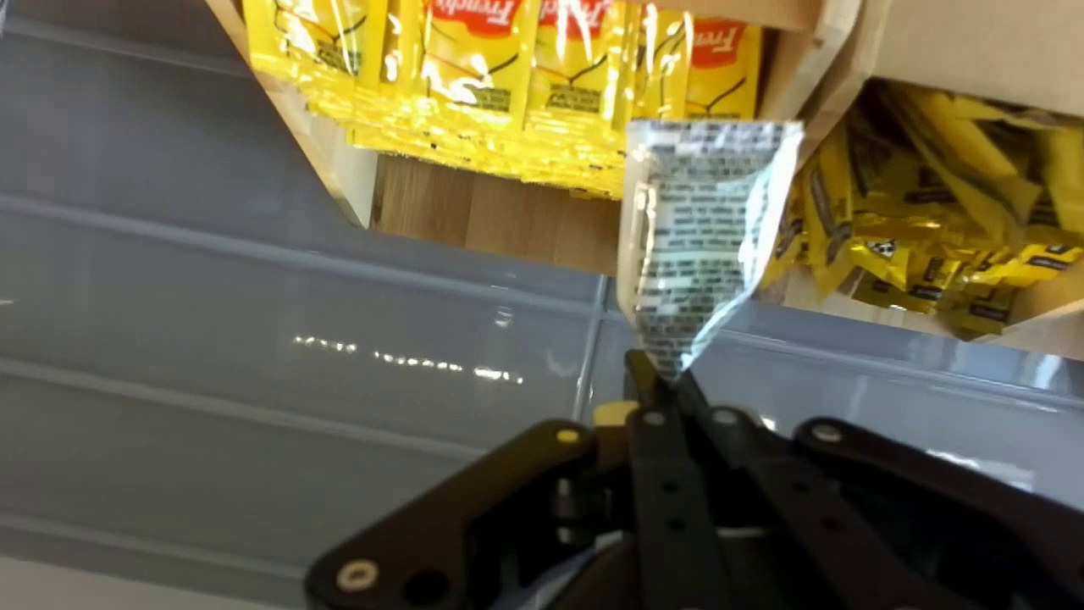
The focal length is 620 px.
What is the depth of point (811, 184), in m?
0.20
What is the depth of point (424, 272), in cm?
37.8
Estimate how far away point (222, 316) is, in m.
0.39
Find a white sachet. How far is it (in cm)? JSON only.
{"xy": [703, 229], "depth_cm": 12.6}
